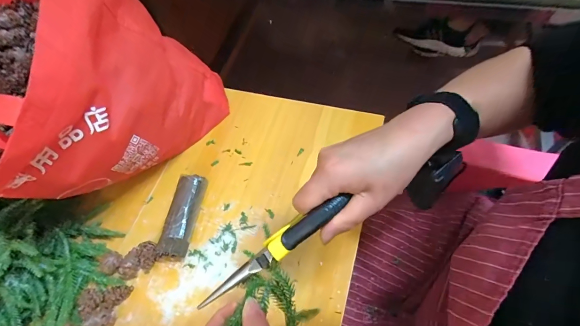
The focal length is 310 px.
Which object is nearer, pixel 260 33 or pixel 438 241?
pixel 438 241

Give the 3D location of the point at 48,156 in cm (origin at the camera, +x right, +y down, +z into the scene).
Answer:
(-23.2, -0.6, 29.6)

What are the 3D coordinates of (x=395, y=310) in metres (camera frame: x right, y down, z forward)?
(0.138, 0.194, 0.407)

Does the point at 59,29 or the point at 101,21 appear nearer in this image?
the point at 59,29

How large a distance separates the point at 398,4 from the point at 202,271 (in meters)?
0.549

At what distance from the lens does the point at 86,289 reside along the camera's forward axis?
374 mm

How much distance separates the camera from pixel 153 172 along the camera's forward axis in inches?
18.29

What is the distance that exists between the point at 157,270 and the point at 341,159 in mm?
290

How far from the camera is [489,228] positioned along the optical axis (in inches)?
9.98

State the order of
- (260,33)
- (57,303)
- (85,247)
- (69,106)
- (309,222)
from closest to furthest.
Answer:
(309,222) < (69,106) < (57,303) < (85,247) < (260,33)

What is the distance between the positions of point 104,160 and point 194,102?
0.153m

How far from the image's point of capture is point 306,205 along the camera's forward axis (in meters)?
0.245

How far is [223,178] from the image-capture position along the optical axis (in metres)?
0.449

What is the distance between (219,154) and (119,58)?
0.180 meters

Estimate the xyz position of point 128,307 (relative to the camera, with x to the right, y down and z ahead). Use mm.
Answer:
(-195, 175, 372)

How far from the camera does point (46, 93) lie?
0.267 meters

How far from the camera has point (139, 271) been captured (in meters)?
0.389

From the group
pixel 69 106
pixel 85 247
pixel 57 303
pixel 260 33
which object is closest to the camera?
pixel 69 106

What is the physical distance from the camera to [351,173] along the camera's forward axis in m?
0.233

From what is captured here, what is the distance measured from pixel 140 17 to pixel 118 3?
0.034 meters

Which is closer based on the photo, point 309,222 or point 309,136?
point 309,222

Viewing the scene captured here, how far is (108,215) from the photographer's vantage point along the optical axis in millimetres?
438

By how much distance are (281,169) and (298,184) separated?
34 millimetres
